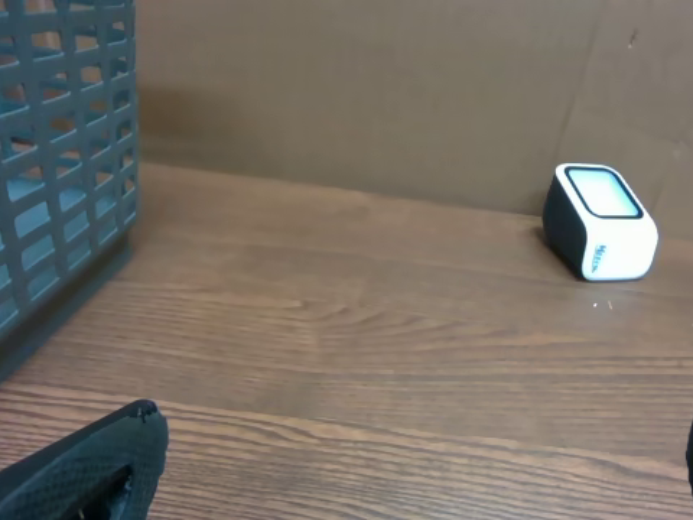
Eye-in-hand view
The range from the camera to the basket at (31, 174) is 11 inches.
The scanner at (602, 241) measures 5 inches across.
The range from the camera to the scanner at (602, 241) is 19 inches.
